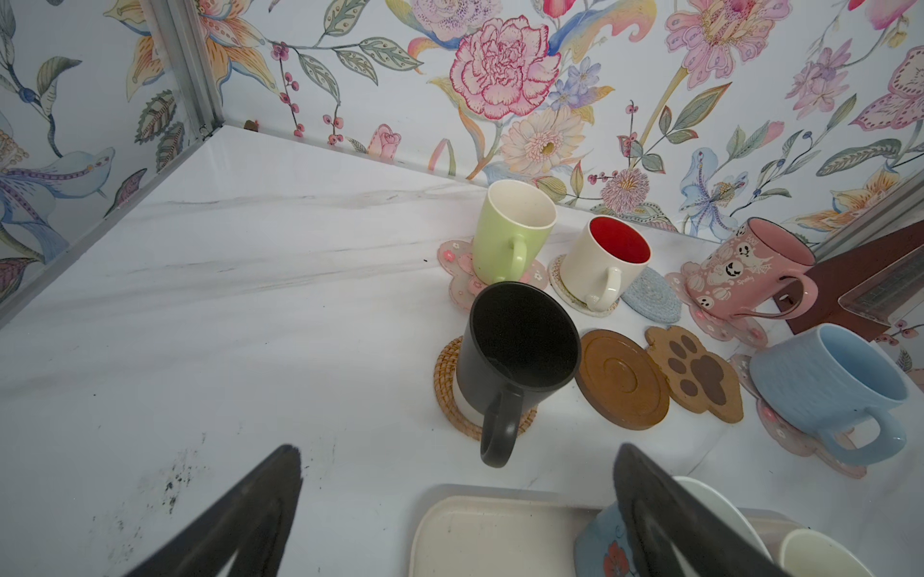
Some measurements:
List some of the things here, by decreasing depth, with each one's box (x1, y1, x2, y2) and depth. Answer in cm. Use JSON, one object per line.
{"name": "pink flower coaster", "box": [665, 262, 768, 349], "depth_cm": 48.4}
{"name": "pink flower coaster", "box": [437, 240, 549, 311], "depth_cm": 43.3}
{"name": "pink mug", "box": [685, 217, 818, 320], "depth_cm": 41.0}
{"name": "brown wooden coaster", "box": [645, 326, 744, 423], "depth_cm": 39.1}
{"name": "green mug", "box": [473, 180, 557, 284], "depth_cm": 39.0}
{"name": "pink flower coaster", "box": [730, 354, 867, 479], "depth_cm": 37.3}
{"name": "white mug with red interior", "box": [560, 215, 651, 312], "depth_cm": 36.6}
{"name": "brown wooden coaster", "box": [576, 329, 670, 430], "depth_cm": 36.3}
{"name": "brown wooden coaster", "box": [434, 337, 537, 441], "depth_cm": 32.4}
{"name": "black mug", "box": [456, 282, 581, 467], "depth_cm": 27.5}
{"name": "beige tray", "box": [409, 496, 600, 577], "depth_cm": 24.0}

